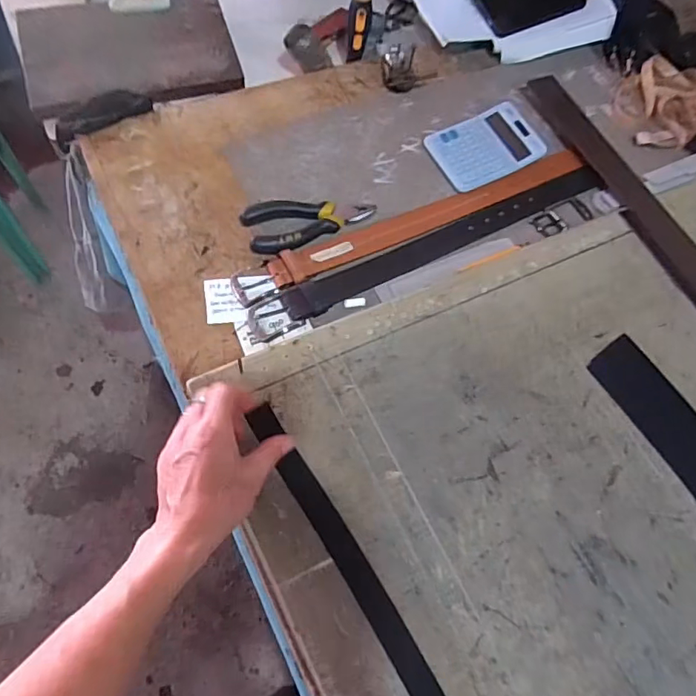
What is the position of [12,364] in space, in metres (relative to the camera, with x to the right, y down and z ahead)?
(-0.872, 0.044, 1.305)

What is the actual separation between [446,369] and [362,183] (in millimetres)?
268

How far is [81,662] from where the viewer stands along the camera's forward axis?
0.300 metres

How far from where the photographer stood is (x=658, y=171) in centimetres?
75.2

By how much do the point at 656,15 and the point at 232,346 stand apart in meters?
0.865

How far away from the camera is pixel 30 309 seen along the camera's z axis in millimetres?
1361

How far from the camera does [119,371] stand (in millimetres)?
1316

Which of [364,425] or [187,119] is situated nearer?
[364,425]

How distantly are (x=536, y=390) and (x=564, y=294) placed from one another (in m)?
0.127

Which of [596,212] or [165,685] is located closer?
[596,212]

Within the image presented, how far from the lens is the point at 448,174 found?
2.206 ft

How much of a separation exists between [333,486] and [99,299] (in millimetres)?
586

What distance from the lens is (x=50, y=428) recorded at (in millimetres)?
1243

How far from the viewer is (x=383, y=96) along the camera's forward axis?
72.6 cm

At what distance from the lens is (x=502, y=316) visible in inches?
22.57

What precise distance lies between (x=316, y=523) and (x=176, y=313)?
0.867ft

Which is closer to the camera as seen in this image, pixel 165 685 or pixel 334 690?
pixel 334 690

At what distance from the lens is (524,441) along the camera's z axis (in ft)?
1.693

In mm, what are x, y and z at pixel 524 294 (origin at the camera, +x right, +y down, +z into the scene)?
(197, -60, 588)

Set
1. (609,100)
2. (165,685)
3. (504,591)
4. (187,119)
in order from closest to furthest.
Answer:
(504,591)
(187,119)
(609,100)
(165,685)

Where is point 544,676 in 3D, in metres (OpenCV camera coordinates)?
(0.165, 0.276, 0.428)

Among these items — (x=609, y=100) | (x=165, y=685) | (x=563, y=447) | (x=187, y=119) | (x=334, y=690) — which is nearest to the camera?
(x=334, y=690)

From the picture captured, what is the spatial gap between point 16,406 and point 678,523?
138.4 cm
